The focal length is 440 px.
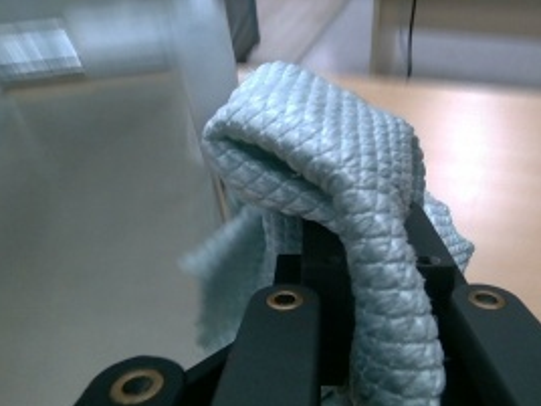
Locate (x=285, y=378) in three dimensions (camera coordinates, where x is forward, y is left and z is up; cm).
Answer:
(5.6, -0.2, -2.2)

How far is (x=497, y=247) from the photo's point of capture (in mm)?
295

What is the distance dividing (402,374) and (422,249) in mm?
25

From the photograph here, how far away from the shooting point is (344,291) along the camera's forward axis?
0.078 meters

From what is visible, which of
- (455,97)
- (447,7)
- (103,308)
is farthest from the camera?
(447,7)

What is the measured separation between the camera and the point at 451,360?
0.229 feet

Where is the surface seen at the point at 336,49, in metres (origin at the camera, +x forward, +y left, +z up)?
(2.269, -0.347, 0.800)

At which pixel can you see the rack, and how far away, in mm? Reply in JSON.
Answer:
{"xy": [49, 168], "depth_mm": 424}

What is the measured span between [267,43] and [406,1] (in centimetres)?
106.7

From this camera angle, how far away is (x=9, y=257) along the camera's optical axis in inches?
13.36

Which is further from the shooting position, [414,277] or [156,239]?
[156,239]

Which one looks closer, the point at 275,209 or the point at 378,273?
the point at 378,273

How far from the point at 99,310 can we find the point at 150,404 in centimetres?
25.7

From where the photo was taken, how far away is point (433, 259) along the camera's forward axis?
0.079 metres

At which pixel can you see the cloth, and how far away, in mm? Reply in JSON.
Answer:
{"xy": [342, 198], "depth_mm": 78}

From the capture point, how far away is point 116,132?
46.6 cm

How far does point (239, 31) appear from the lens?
208.6 cm

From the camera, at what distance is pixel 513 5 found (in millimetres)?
1328

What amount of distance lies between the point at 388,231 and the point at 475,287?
1.9cm
